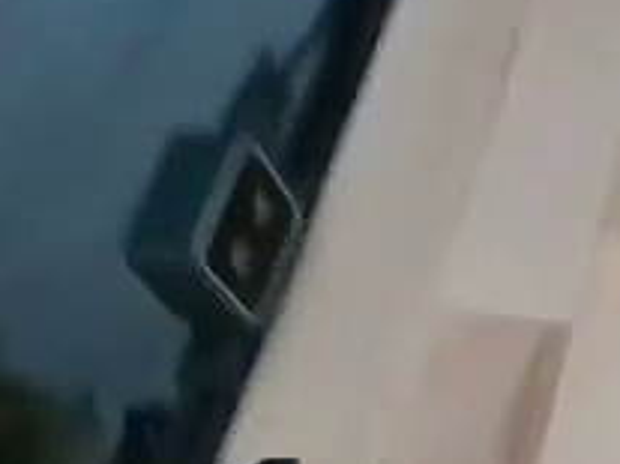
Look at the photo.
> Along the viewing direction, how far away is the point at (x=333, y=79)? Answer in millimetres.
366
> Along the viewing direction, how far away is the point at (x=339, y=411)? Answer in millimetres.
293
> Along the viewing direction, how far away is the point at (x=304, y=61)? Answer in millimetres.
376
> Along the viewing direction, how far away is the point at (x=315, y=208)? Answer in millimetres.
336
> Along the viewing direction, how far away is the point at (x=396, y=339)? Answer in millimetres.
300
